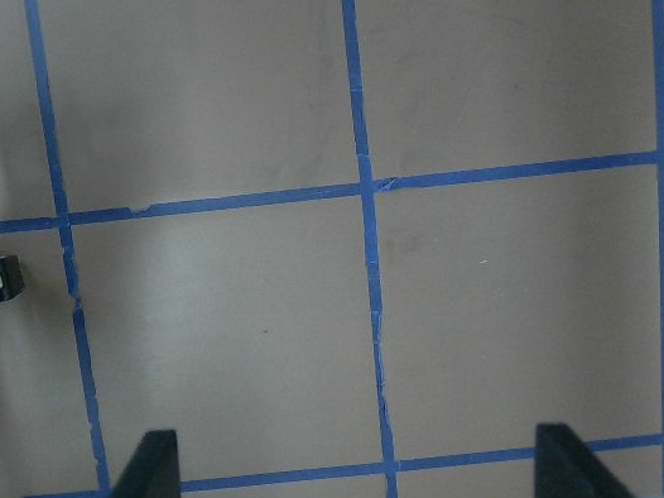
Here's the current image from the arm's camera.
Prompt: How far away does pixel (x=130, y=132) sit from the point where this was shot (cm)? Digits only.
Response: 45.3

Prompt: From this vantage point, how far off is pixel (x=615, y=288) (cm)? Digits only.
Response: 49.0

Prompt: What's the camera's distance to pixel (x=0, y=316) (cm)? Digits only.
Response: 47.2

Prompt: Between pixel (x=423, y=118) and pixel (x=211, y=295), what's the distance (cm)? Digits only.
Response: 22.1

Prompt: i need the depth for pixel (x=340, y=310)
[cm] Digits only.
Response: 48.3

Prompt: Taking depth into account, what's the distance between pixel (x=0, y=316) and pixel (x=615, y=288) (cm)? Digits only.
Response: 50.5

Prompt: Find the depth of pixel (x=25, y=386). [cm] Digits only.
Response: 48.2

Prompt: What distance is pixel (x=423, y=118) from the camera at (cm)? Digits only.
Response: 46.1

